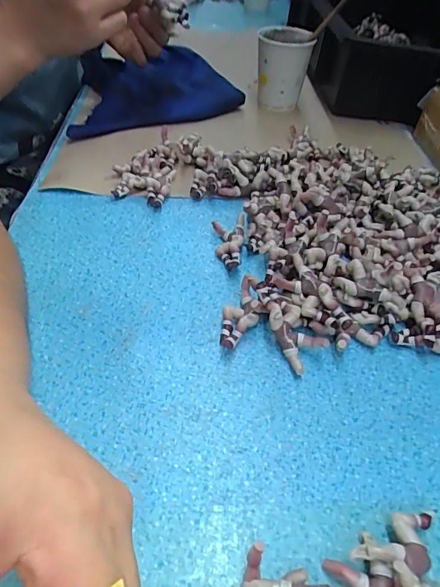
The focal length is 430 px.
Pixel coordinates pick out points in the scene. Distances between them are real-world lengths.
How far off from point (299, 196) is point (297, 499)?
0.25 metres

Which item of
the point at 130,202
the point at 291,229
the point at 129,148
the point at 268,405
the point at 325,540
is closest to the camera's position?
the point at 325,540

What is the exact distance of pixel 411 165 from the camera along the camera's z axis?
1.410 ft

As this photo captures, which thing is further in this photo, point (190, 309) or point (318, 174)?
point (318, 174)

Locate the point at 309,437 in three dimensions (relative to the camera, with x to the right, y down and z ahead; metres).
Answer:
(0.052, 0.084, 0.250)

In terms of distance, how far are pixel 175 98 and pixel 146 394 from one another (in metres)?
0.43

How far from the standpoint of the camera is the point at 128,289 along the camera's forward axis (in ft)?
1.09

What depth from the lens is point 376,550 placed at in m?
0.19

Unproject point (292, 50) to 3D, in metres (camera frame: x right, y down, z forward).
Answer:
(0.086, -0.287, 0.506)

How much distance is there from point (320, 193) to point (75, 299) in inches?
8.72

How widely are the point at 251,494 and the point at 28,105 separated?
518 mm

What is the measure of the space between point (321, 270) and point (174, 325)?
4.53 inches

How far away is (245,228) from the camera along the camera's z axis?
379 millimetres

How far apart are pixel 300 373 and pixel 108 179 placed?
0.954 ft

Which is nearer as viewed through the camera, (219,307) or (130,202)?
(219,307)

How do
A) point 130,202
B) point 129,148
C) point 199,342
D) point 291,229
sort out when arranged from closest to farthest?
point 199,342 < point 291,229 < point 130,202 < point 129,148

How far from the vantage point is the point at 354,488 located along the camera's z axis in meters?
0.23

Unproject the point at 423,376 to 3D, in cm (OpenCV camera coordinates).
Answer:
(13.3, 5.4, 28.2)

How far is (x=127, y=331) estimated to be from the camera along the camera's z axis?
0.30m

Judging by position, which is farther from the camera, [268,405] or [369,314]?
[369,314]

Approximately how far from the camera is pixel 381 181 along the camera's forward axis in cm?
41.9

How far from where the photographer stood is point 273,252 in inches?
13.41

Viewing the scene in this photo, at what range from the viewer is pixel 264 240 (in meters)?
0.36
